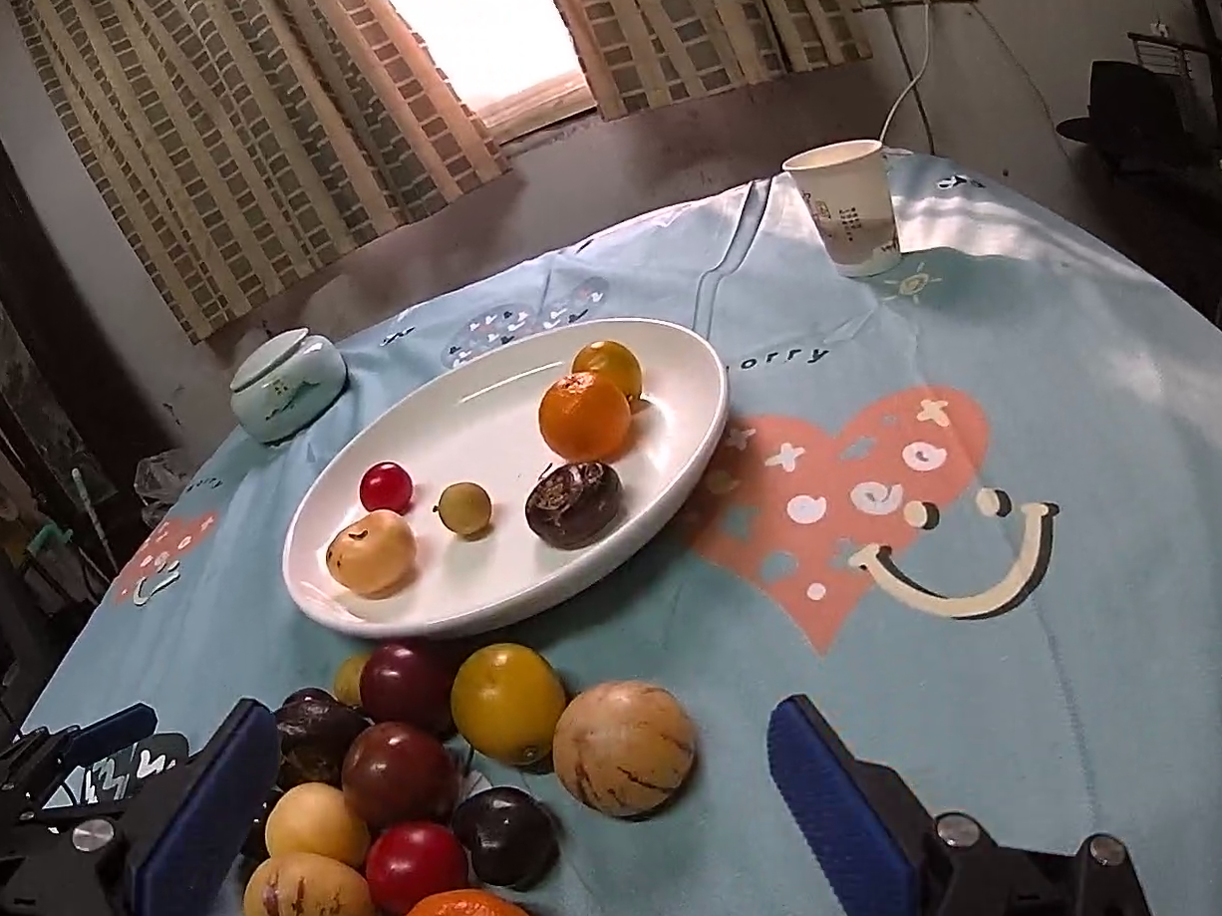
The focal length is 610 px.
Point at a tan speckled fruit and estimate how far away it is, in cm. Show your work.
Pixel: (626, 743)
Endpoints: (568, 789), (679, 705)
Size in the image = √((679 - 568)² + (789 - 705)²) = 139 px
True size ≈ 3.9 cm
Distance = focal length · true size / size in the image = 610 · 3.9 / 139 = 17.1 cm
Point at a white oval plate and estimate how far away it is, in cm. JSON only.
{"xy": [465, 423], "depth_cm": 40.8}
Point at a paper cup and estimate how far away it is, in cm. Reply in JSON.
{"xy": [842, 180], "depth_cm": 29.9}
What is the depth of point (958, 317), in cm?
25.3
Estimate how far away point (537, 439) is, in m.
0.357
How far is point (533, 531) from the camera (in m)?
0.274
